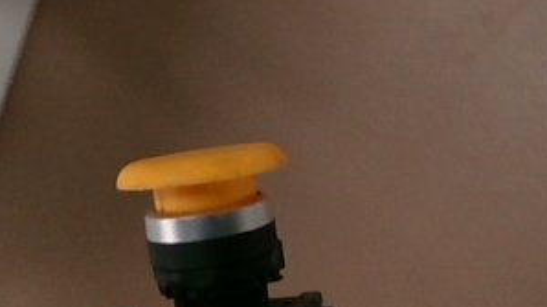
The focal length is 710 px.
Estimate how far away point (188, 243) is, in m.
0.149
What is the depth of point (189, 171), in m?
0.150
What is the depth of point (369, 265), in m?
0.564
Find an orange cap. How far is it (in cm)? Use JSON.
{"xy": [208, 181], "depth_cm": 15.0}
